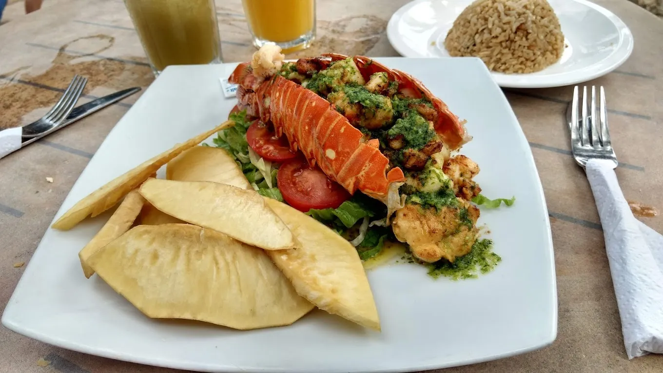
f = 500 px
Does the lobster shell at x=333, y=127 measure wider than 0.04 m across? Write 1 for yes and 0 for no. 1
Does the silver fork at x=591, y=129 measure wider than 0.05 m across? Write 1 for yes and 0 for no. 0
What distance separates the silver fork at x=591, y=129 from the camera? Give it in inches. about 13.6 in
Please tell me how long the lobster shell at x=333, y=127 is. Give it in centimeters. about 13.2 cm
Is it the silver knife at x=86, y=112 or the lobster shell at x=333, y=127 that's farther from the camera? the silver knife
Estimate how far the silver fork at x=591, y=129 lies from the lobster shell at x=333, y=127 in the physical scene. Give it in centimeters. about 19.2 cm
